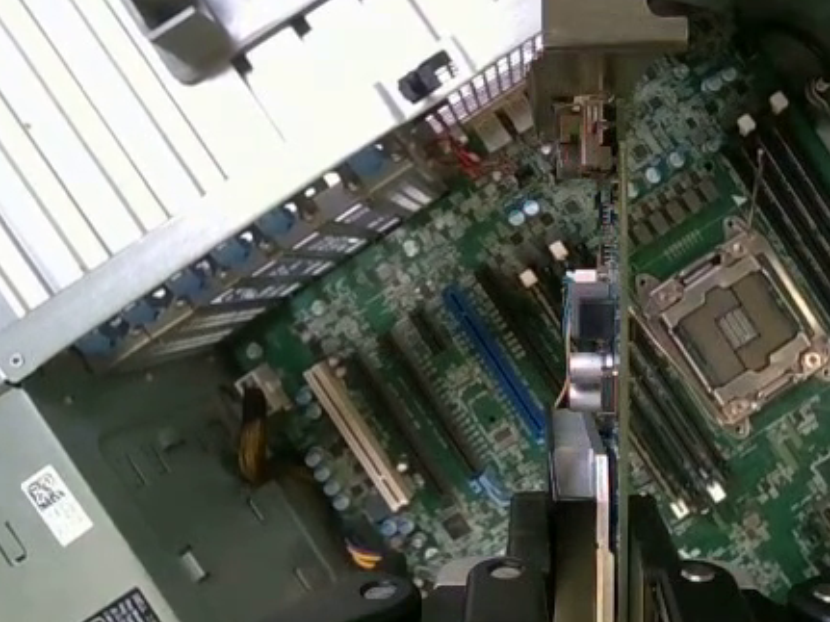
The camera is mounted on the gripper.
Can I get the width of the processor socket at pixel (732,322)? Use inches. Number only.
3
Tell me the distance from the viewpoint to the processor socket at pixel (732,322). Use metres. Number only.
0.40
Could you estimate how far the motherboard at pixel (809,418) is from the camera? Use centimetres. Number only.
40
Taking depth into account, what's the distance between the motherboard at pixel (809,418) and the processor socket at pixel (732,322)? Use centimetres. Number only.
7
